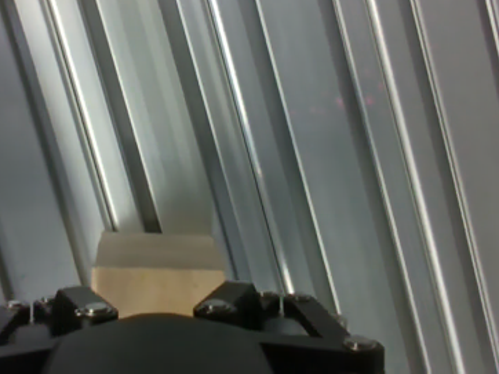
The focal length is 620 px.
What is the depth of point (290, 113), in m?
0.326
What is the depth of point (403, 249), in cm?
33.3
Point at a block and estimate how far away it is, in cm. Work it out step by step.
Pixel: (156, 271)
Edge pixels: (91, 274), (225, 276)
Size in pixels = sqrt((225 - 91)**2 + (276 - 274)**2) = 134 px
Real size ~ 5.8 cm
Depth = focal length * real size / size in pixels = 620 * 5.8 / 134 = 26.8 cm
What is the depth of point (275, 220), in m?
0.330
